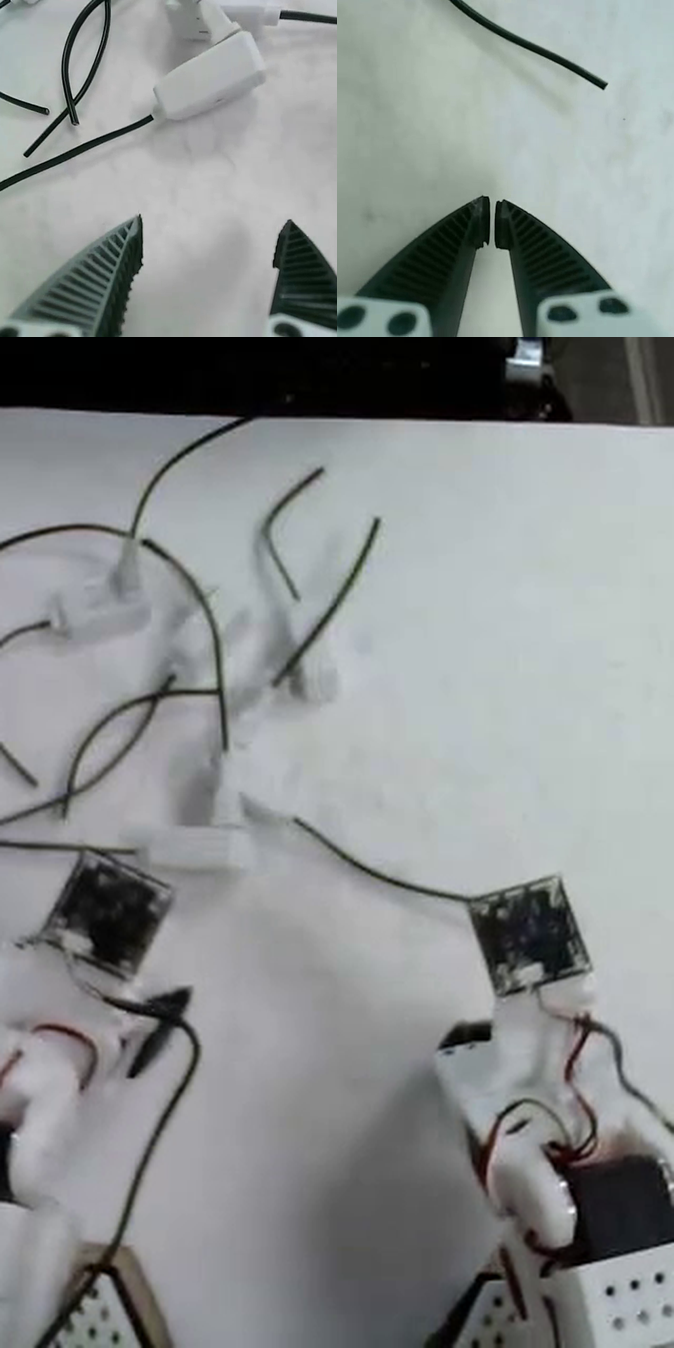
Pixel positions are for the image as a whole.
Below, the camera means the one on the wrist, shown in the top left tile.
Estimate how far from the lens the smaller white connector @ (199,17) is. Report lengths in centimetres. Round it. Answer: 16
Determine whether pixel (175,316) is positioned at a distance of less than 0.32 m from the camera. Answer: yes
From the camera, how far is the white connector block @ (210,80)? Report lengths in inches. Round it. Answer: 5
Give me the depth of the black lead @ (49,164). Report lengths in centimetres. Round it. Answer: 18
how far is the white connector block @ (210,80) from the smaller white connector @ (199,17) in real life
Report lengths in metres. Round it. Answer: 0.04
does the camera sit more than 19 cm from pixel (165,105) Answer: no
